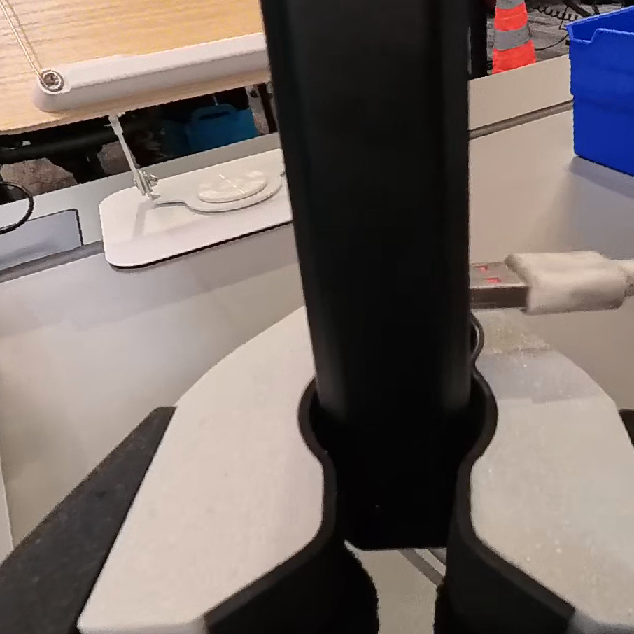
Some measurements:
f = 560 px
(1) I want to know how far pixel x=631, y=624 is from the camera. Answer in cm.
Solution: 5.5
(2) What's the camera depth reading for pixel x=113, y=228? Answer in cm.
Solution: 50.7
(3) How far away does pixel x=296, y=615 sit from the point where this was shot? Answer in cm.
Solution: 7.0
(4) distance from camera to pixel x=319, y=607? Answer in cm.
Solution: 7.3
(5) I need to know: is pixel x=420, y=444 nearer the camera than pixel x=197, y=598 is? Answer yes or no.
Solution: No
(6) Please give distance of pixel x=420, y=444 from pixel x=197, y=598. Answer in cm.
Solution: 3.8
